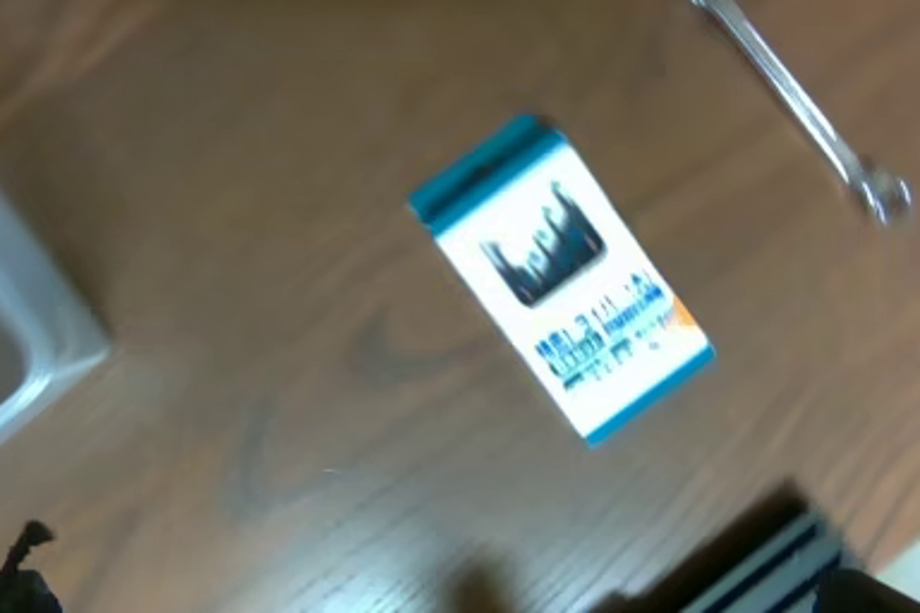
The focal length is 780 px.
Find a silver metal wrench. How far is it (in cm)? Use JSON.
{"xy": [875, 185], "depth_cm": 38.3}
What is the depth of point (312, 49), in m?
0.376
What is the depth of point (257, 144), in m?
0.378
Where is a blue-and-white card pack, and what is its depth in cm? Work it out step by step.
Location: (518, 214)
Edges: (475, 154), (653, 398)
Size in the image = sqrt((653 - 475)^2 + (398 - 154)^2) = 302 px
Physical size ≈ 14.6 cm
Depth = focal length * physical size / size in the image = 780 * 14.6 / 302 = 37.7 cm
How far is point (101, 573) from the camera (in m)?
0.388
